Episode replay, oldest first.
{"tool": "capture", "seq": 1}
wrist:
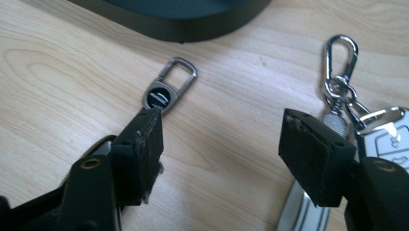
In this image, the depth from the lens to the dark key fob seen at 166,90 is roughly 14.0 cm.
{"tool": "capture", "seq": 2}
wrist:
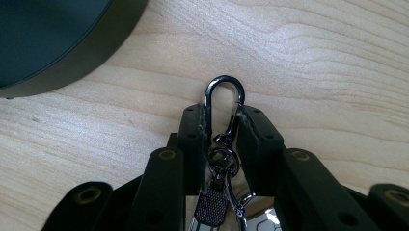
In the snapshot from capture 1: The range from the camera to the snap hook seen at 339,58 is 14.6 cm.
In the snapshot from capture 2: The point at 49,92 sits 10.4 cm from the camera.
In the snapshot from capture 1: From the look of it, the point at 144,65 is 14.9 cm from the camera.
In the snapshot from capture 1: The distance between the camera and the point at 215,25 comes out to 13.2 cm.
